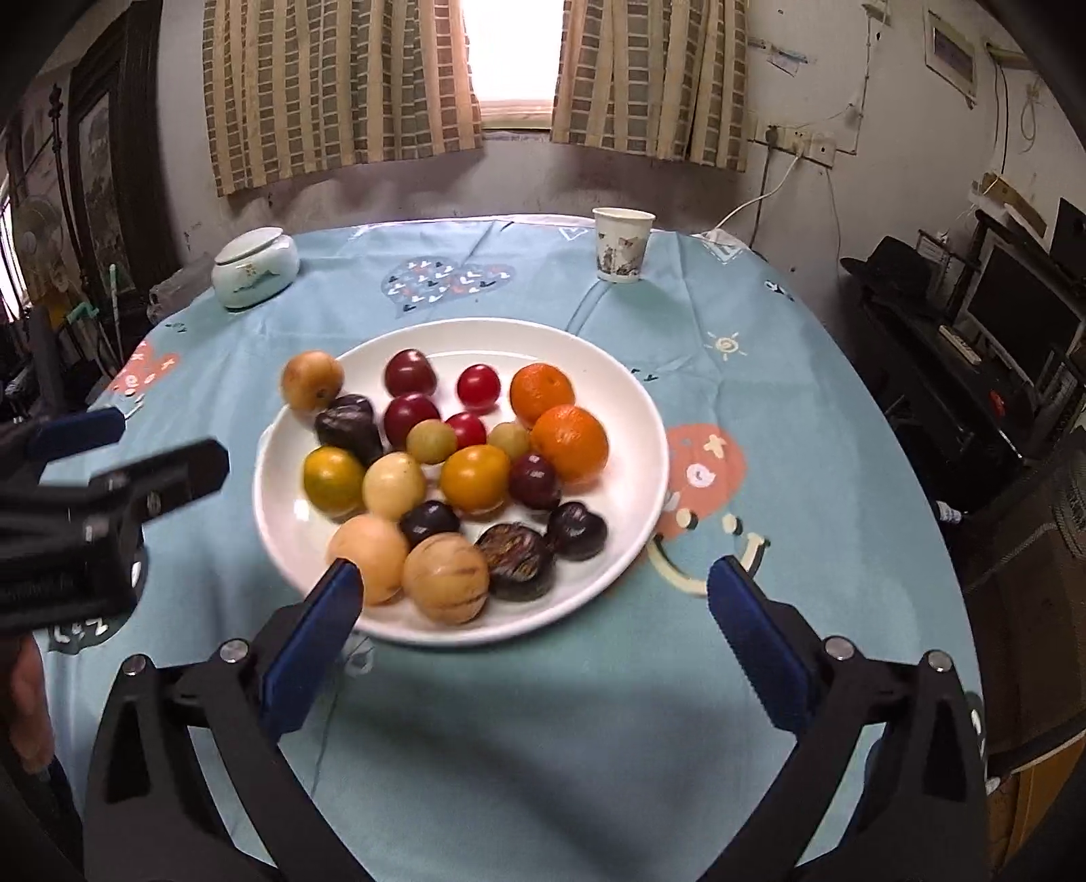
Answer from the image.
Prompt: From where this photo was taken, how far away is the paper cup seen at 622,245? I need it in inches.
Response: Roughly 16.8 in

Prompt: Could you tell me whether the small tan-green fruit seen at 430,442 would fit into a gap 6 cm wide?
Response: Yes

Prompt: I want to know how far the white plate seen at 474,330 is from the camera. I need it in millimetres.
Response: Roughly 328 mm

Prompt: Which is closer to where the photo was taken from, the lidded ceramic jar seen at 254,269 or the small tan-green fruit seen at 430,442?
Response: The small tan-green fruit

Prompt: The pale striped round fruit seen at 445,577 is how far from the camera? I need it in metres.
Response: Roughly 0.166 m

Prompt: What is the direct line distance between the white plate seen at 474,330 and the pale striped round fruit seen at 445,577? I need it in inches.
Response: Roughly 8.7 in

